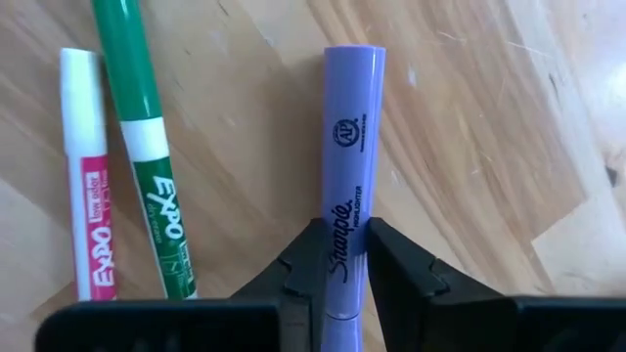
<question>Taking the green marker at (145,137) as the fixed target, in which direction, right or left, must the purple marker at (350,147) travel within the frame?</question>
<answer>Left</answer>
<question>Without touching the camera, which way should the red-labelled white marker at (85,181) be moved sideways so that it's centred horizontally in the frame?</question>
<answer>Right</answer>
